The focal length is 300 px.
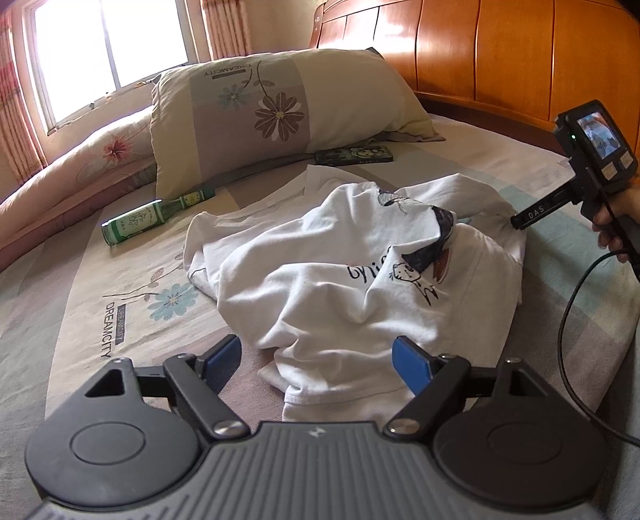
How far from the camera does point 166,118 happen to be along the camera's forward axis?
1.726ft

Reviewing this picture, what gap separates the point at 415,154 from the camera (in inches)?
22.76

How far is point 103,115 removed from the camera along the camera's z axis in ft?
5.396

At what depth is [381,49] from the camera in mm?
956

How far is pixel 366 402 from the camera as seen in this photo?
185 mm

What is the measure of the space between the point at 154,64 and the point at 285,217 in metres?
2.440

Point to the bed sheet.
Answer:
[119,288]

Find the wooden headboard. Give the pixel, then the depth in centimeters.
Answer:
(499,52), 54.5 centimeters

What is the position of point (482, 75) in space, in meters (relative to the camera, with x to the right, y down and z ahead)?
(0.487, -0.571, 0.638)

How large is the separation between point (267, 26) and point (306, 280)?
262.0 cm

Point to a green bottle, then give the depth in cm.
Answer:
[156, 216], 50.1 cm

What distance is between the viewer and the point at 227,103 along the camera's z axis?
0.524 meters

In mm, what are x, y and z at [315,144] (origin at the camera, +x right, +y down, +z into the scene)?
(-2, -270, 604)

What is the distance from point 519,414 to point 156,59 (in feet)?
9.132

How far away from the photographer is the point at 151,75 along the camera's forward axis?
1756 mm

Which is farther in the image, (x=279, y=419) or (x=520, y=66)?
(x=520, y=66)

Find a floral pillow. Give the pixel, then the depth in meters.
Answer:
[276, 107], 0.546 meters

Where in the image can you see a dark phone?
(354, 154)

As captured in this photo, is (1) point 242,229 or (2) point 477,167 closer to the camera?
(1) point 242,229

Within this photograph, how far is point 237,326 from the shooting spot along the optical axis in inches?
9.78

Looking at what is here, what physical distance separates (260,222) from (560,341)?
1.351 feet

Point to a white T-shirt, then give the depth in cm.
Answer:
[340,272], 24.8 cm

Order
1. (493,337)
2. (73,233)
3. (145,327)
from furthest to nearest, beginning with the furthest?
(73,233) → (145,327) → (493,337)
